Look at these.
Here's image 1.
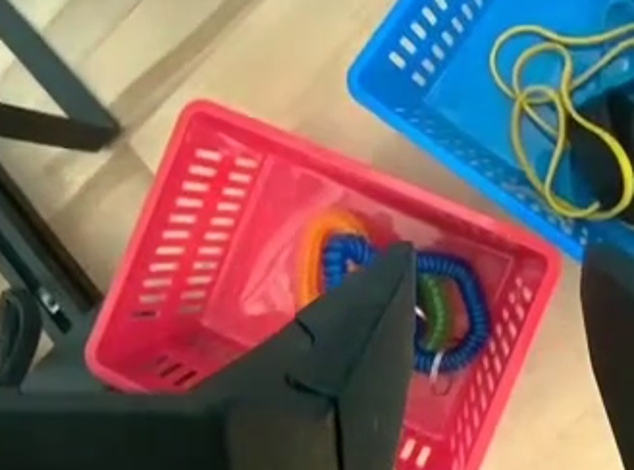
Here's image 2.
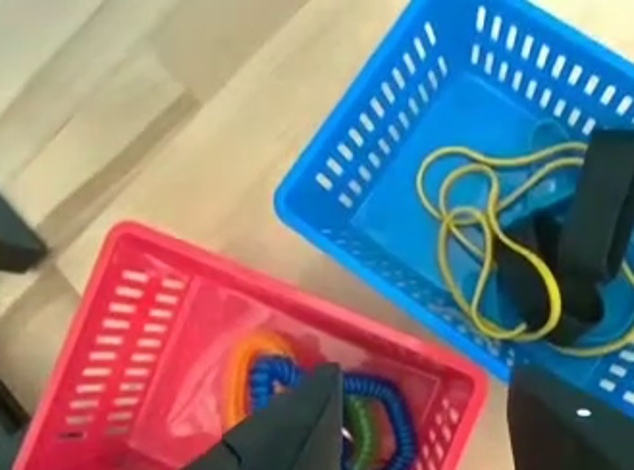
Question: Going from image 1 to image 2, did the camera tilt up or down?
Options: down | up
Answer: up

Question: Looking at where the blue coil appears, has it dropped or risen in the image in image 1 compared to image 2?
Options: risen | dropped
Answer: risen

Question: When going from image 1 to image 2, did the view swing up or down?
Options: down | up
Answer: up

